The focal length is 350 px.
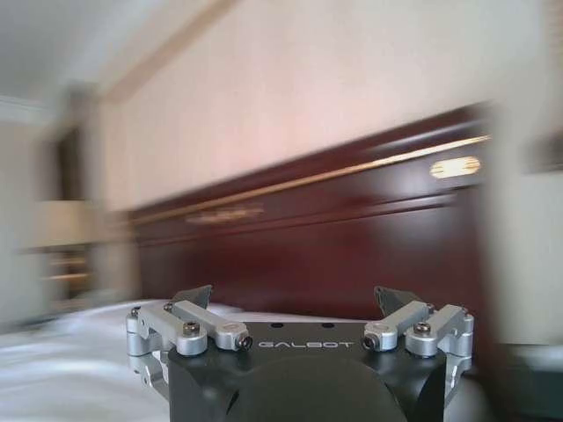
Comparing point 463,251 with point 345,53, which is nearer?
point 463,251

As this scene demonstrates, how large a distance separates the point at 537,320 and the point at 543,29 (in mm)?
702

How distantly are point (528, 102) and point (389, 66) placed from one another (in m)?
0.409

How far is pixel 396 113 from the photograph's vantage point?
1.082 meters

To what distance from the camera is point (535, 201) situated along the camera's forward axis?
0.832m

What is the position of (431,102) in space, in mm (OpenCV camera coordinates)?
(452, -329, 1011)

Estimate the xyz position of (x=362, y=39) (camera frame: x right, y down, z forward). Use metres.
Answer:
(0.283, -0.585, 1.147)

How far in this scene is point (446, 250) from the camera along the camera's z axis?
86.5cm

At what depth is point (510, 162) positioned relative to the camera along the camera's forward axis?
0.856 meters

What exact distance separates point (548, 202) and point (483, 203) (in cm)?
15.8

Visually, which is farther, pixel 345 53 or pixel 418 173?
pixel 345 53

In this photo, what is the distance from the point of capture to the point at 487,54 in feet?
2.958

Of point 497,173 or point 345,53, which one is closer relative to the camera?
point 497,173

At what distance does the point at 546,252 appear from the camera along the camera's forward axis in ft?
2.693

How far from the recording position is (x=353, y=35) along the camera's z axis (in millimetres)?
1165

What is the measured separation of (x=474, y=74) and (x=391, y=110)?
24.6 centimetres

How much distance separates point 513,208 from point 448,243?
18.1 cm

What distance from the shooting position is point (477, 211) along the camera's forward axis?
2.698ft

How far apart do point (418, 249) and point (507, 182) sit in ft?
0.891

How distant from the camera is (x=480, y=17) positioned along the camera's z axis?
35.80 inches

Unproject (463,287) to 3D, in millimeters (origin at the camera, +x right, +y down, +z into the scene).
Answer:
(455, 183, 843)
